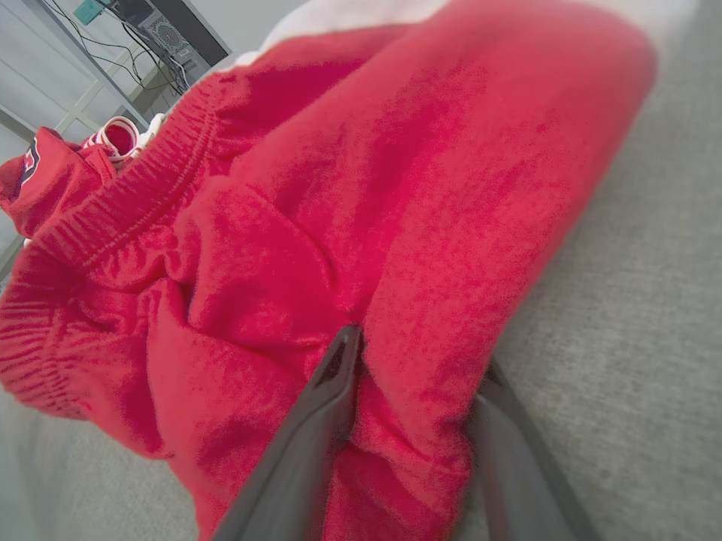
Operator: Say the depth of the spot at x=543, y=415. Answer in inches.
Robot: 2.9
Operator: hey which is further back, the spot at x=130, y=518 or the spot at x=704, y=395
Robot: spot at x=130, y=518
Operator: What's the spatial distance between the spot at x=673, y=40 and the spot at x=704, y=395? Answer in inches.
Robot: 4.3
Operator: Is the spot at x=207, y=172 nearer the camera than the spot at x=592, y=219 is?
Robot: Nope
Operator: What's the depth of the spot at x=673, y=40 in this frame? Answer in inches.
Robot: 4.1
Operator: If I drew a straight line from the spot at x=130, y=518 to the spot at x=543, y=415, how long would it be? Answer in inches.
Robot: 6.4
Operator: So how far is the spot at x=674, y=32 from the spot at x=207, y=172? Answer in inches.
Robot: 6.2
